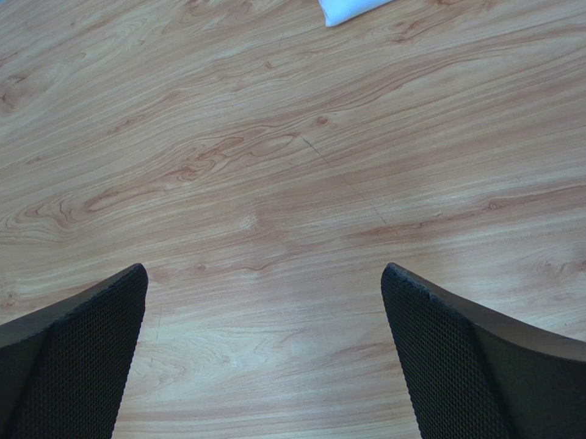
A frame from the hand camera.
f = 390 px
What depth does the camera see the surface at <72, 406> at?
Roughly 8.8 cm from the viewpoint.
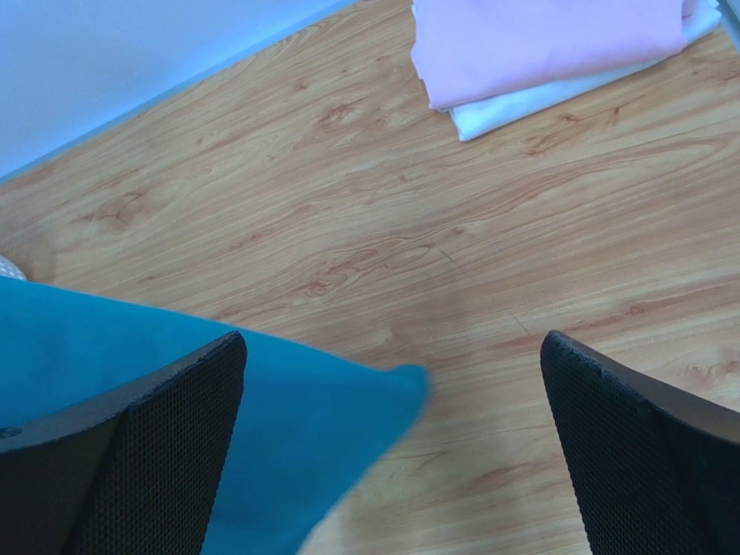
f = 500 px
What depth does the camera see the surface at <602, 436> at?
Roughly 10.2 cm from the viewpoint.
